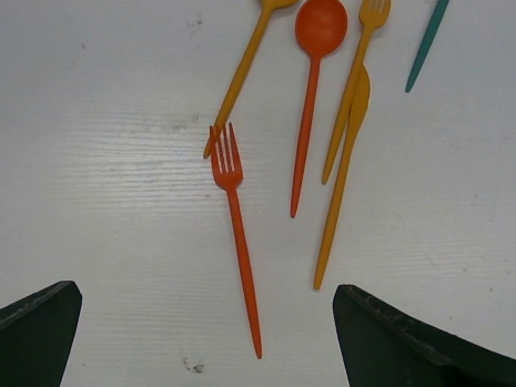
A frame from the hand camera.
Q1. In an image editor, if I drag the orange spoon @ [321, 22] horizontally until it overlaps the gripper, which direction, right or left, do I drag?
A) right B) left
A1. B

Q2. A tight bounding box around the orange spoon @ [321, 22] must grow to also include the red-orange plastic fork @ [228, 170]. Which side edge has to be pushed outward, the left or right one?
A) right B) left
A2. B

